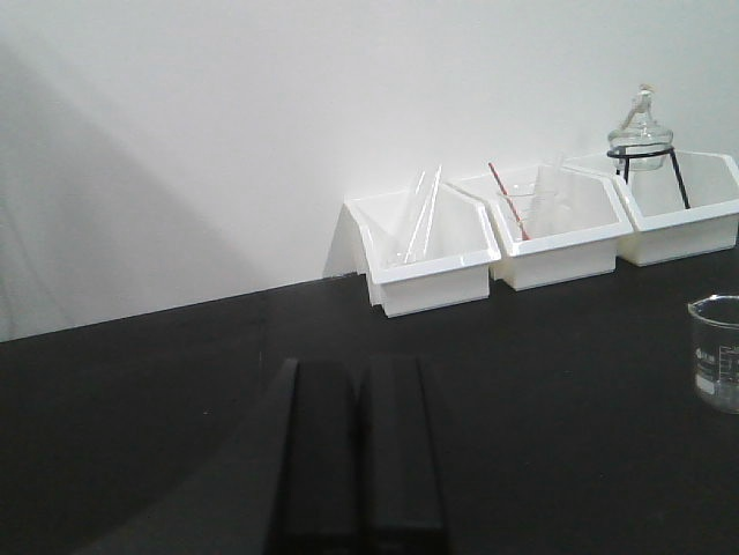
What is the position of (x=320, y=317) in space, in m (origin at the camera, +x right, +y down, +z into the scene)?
(-0.047, 0.082, 0.723)

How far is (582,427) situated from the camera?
42.6cm

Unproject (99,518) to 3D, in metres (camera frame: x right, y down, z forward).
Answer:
(-0.187, 0.193, 0.418)

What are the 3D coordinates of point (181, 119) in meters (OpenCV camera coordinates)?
(-0.242, -0.184, 0.791)

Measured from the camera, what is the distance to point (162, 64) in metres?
0.77

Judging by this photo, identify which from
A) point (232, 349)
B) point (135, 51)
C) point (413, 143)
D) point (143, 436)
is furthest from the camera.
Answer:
point (413, 143)

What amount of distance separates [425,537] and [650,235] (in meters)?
0.71

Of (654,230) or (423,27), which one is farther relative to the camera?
(423,27)

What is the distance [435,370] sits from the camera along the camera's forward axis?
21.47 inches

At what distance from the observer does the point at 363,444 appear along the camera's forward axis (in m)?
0.09

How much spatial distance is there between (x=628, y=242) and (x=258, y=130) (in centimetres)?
51.1

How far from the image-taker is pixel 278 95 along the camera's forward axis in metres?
0.80

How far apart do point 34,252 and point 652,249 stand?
2.694 feet

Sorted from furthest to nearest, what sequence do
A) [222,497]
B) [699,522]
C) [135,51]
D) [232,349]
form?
[135,51] → [232,349] → [699,522] → [222,497]

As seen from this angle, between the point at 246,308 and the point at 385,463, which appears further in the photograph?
the point at 246,308

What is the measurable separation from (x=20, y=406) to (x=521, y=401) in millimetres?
520

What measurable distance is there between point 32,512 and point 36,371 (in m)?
0.31

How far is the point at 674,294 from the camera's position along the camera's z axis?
617 millimetres

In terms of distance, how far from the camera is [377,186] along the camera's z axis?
0.85m

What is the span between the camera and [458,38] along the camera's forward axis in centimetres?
81.1

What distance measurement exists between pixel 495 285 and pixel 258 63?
0.44 meters

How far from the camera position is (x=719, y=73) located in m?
0.88

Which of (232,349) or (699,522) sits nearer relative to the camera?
(699,522)
